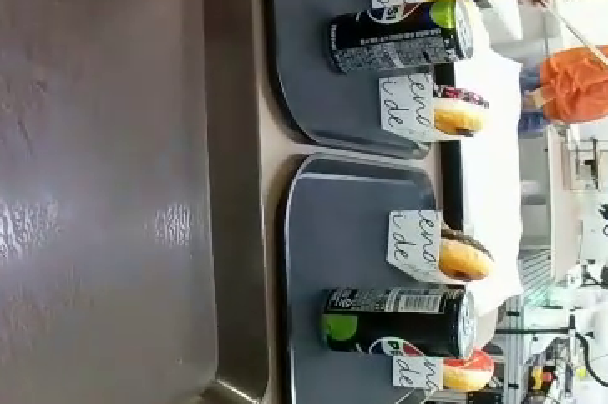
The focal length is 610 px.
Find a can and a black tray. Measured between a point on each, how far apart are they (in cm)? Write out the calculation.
Can: pixel (430, 319), depth ≈ 43.2 cm
Black tray: pixel (344, 403), depth ≈ 51.9 cm
Offset across the image ≈ 9.3 cm
Depth offset = 51.9 - 43.2 = 8.7 cm
Total distance = √(offset across the image² + depth offset²) = √(9.3² + 8.7²) = 12.7 cm
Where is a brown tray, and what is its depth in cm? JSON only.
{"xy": [2, 242], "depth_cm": 23.9}
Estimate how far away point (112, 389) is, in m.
0.294
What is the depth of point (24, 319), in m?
0.250
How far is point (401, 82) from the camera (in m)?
0.550
